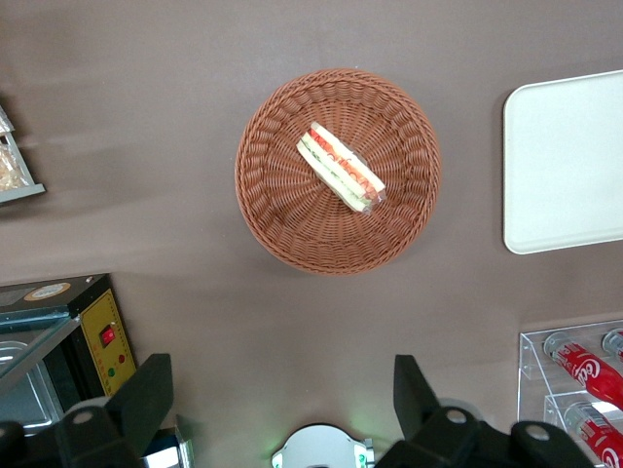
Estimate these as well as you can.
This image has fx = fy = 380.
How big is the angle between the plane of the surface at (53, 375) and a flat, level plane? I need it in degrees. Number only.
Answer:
12
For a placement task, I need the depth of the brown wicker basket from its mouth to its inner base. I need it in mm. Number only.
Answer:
47
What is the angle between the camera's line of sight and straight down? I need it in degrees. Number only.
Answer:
16
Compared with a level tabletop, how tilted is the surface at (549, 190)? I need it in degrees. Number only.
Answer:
0
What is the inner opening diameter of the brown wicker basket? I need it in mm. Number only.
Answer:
275
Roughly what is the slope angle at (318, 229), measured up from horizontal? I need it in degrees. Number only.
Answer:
2
